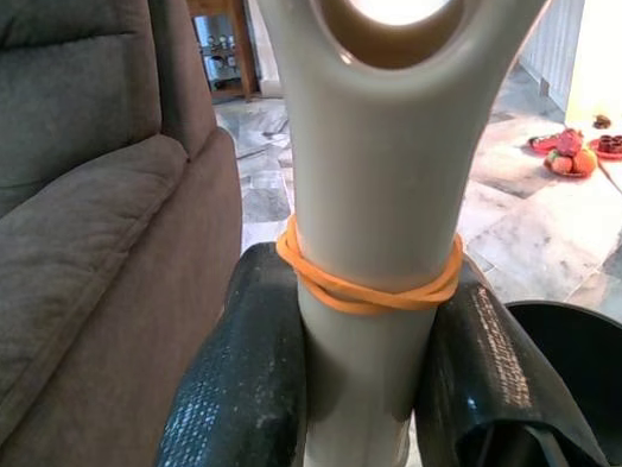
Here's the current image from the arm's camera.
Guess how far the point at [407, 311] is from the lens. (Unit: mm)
64
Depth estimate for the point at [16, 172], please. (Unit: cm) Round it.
86
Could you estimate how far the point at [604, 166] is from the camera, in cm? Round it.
160
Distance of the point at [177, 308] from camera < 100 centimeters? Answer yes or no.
Yes
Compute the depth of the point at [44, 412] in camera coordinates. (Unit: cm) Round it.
50
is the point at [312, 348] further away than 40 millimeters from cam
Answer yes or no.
Yes
